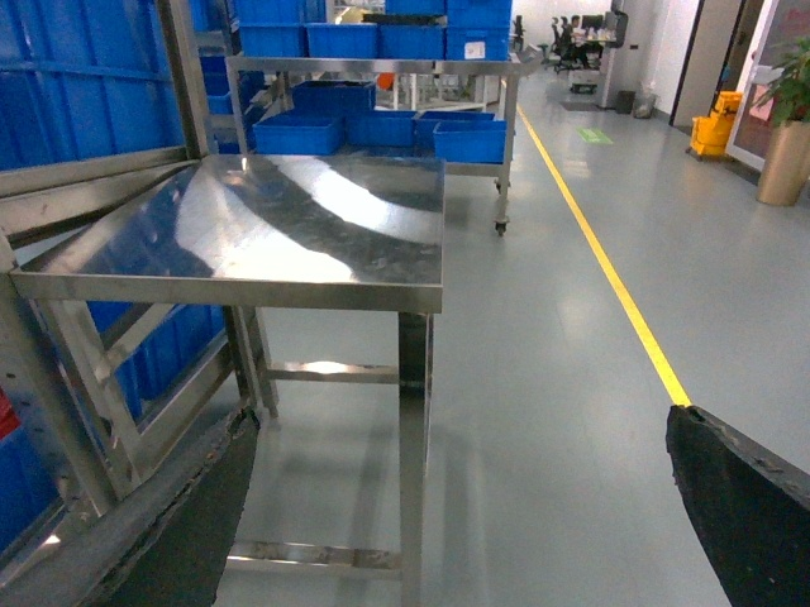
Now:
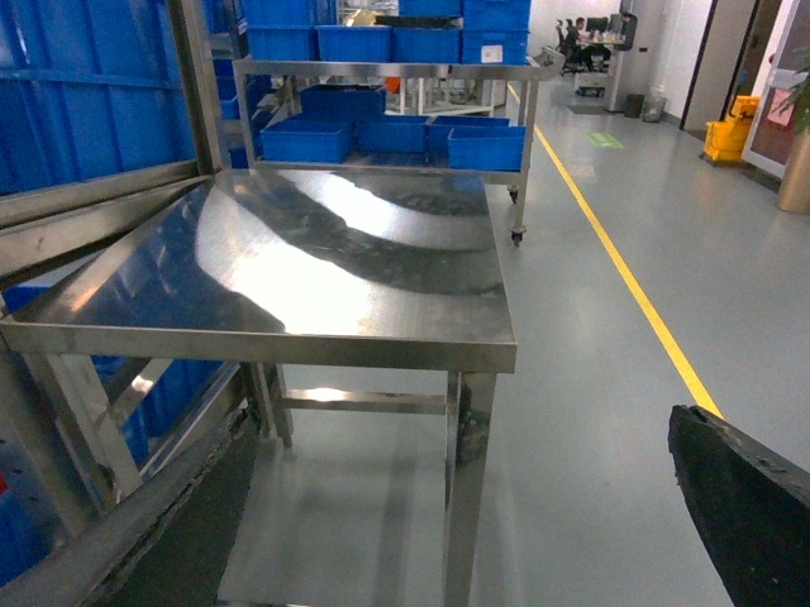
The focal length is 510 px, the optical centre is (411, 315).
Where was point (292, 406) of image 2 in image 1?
[277, 377]
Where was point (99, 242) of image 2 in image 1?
[95, 212]
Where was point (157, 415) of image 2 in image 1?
[150, 383]
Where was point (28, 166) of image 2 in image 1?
[32, 147]
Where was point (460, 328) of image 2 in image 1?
[396, 276]
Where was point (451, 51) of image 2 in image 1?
[435, 47]
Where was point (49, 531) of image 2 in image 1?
[55, 463]
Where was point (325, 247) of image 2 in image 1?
[293, 216]
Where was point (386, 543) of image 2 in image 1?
[362, 500]
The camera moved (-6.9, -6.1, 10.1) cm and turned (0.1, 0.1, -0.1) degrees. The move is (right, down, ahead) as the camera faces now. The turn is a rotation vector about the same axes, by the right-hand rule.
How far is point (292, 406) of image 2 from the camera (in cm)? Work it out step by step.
Same point in image 1: (277, 377)
Lens distortion: small
With the camera's turn undone = (277, 377) rotated by (-0.1, -0.1, 0.1) degrees = (276, 378)
Disparity in y = 378 - 406 = -28 px
Pixels from centre = 378 - 315 = 63 px
Depth = (focal length · move down - pixels from centre · move ahead) / disparity = (510 · (-6.1) - 63 · 10.1) / (-28) = (-3111 - 636.3) / (-28) = -3747.3 / (-28) = 133.8 cm
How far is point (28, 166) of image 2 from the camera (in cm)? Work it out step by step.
Same point in image 1: (32, 147)
Lens distortion: small
With the camera's turn undone = (32, 147) rotated by (-0.1, -0.1, 0.1) degrees = (31, 147)
Disparity in y = 147 - 166 = -19 px
Pixels from centre = 147 - 315 = -168 px
Depth = (focal length · move down - pixels from centre · move ahead) / disparity = (510 · (-6.1) - (-168) · 10.1) / (-19) = (-3111 - (-1696.8)) / (-19) = -1414.2 / (-19) = 74.4 cm
